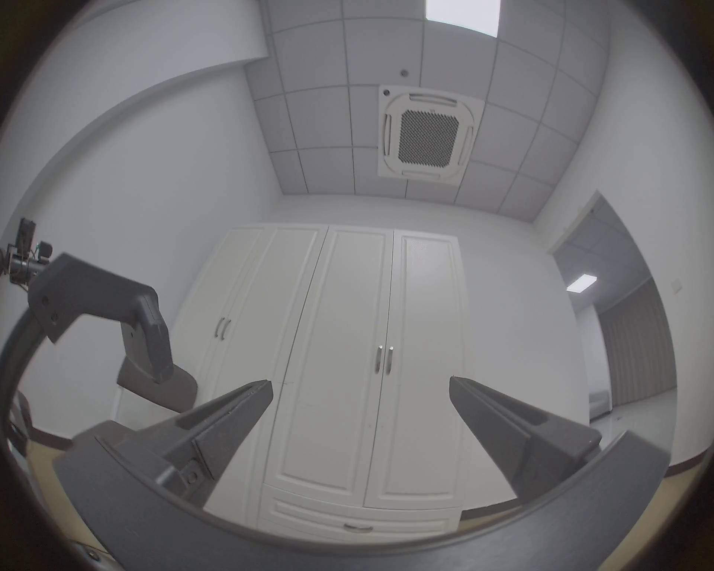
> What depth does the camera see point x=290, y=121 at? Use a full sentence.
The distance from the camera to point x=290, y=121 is 149 centimetres.
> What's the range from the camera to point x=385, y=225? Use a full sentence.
Point x=385, y=225 sits 190 centimetres from the camera.
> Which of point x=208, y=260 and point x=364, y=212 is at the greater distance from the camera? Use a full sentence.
Of point x=208, y=260 and point x=364, y=212, the one farther from the camera is point x=364, y=212.
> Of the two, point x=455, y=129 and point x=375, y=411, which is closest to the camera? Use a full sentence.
When point x=455, y=129 and point x=375, y=411 are compared by distance to the camera, the closer is point x=375, y=411.
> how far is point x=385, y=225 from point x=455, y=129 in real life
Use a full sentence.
As the crow flies, point x=455, y=129 to point x=385, y=225 is 115 centimetres.
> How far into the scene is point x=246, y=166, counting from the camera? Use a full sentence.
From the lens, point x=246, y=166 is about 152 centimetres away.
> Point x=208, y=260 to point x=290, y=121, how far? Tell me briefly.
Straight-line distance, point x=208, y=260 to point x=290, y=121: 155 centimetres.
